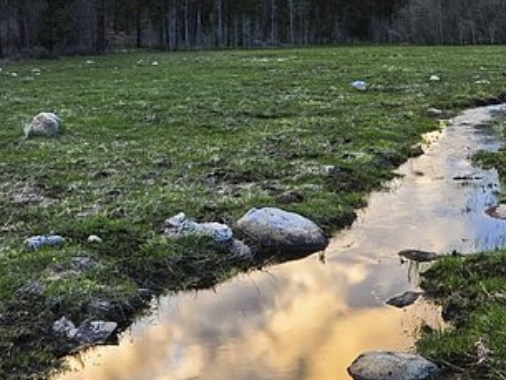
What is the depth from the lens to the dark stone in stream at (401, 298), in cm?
693.0
